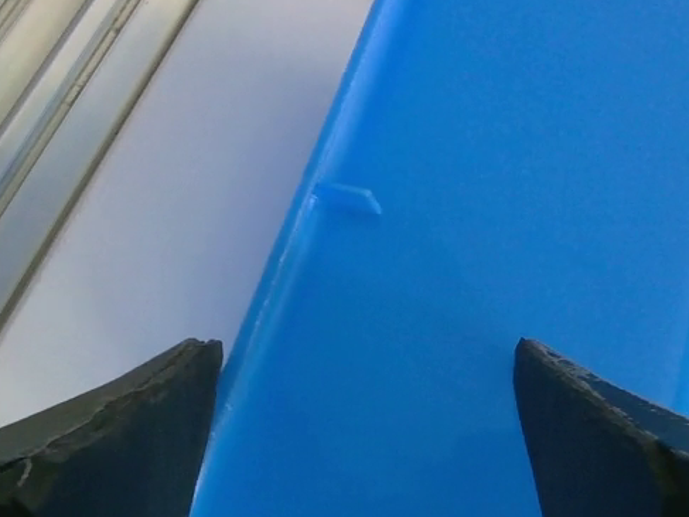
How far off is the blue wall at pixel <548, 149> from whoever took this picture?
Options: 16 cm | 170 cm | 36 cm | 78 cm
16 cm
Which of point <174, 470> and point <71, 435> is at the greater distance from the camera?
Options: point <71, 435> | point <174, 470>
point <174, 470>
Measure how much further back point <208, 27> is relative to point <45, 54>.
Options: 9 cm | 19 cm | 2 cm | 4 cm
4 cm
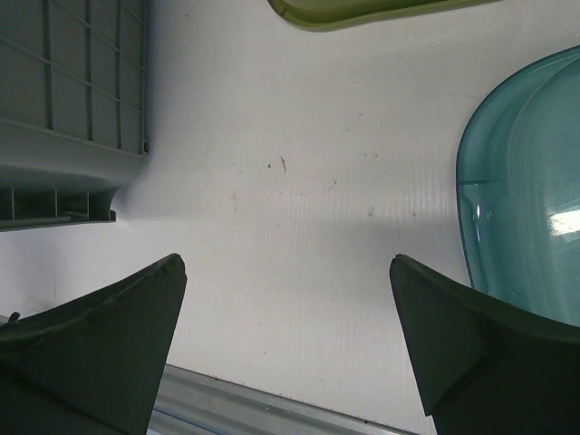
How far off is the grey container at pixel <63, 100> from whoever took this picture?
Options: 18 cm | 31 cm
31 cm
Which of point <149, 328> and point <234, 22> is at the greater distance from the camera?
Options: point <149, 328> | point <234, 22>
point <234, 22>
Measure how much further back point <83, 267> is relative to point <491, 159>.
Options: 10 cm | 16 cm | 24 cm | 7 cm
24 cm
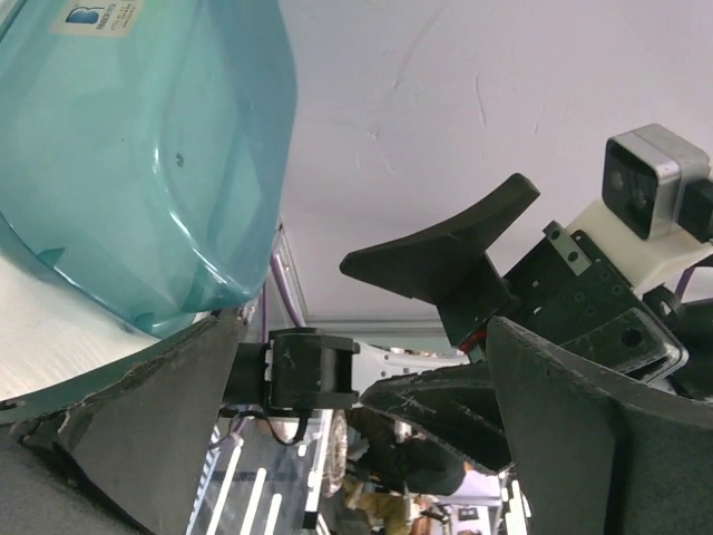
How far off is point <555, 490> from whoever took this picture?
Options: 10 cm | 4 cm | 2 cm
10 cm
Which of point <114, 327> and point <632, 236> is at the greater distance from the camera?
Options: point <114, 327> | point <632, 236>
point <114, 327>
Measure how much further back point <394, 330> is relative to point <619, 231>.
Options: 413 cm | 61 cm | 219 cm | 116 cm
61 cm
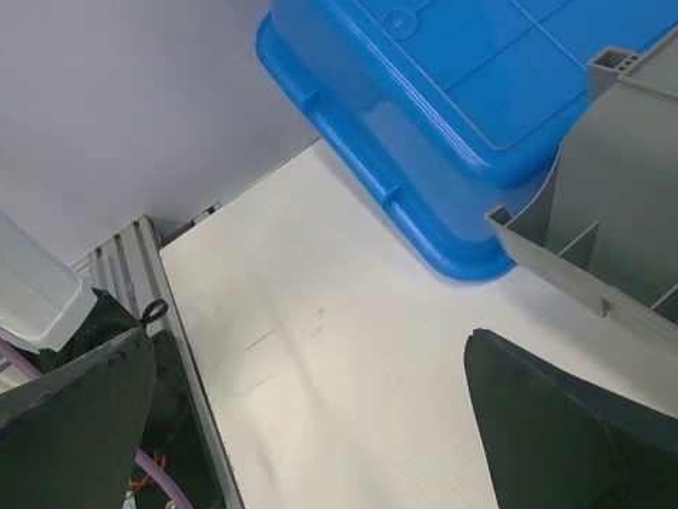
How far off is point <127, 124> from whoever took this picture?
Options: 104 cm | 62 cm | 37 cm | 175 cm
62 cm
Which of point <241, 211> and point <305, 124> is at the greater distance from the camera?
Options: point <305, 124> | point <241, 211>
point <305, 124>
Measure how much further back point <335, 260> is relative to point <198, 448>.
Options: 12 cm | 8 cm | 19 cm
8 cm
